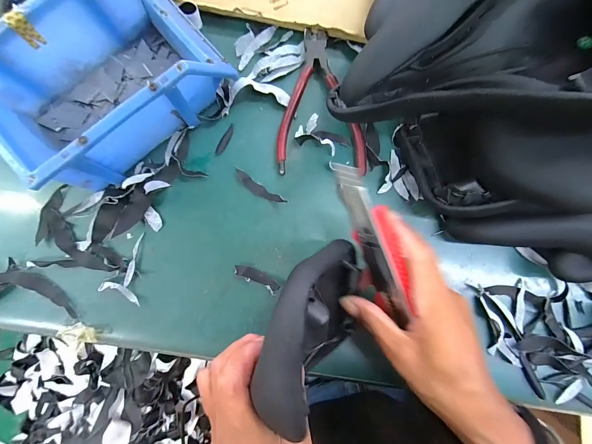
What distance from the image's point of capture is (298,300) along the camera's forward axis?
0.499 feet

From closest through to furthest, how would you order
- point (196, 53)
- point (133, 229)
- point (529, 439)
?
point (529, 439), point (196, 53), point (133, 229)

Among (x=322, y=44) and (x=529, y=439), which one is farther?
(x=322, y=44)

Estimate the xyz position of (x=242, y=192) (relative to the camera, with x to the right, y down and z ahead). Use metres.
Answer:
(-0.052, -0.029, 0.283)

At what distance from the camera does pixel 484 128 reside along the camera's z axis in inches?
9.04

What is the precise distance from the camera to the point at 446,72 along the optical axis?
0.226 m

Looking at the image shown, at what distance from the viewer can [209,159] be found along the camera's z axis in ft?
0.941

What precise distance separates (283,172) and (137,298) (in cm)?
18.0

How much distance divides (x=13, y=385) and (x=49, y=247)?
1.019m

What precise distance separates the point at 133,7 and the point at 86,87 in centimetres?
8.7

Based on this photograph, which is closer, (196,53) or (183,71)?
(183,71)

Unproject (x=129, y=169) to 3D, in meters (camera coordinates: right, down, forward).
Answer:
(-0.158, -0.050, 0.279)

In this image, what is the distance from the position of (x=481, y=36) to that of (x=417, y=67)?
0.046m

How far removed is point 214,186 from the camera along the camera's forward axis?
0.283 metres

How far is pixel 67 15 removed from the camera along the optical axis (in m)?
0.237

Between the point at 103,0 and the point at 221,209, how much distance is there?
0.653 ft

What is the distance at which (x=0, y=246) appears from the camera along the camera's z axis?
273 mm

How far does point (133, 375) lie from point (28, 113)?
754 millimetres

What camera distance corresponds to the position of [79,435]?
0.762 m

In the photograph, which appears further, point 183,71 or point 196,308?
point 196,308

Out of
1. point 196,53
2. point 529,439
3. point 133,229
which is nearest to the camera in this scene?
point 529,439

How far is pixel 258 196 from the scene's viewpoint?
0.928ft

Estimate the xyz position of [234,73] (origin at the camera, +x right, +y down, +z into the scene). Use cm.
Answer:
(-5.6, -13.6, 26.9)
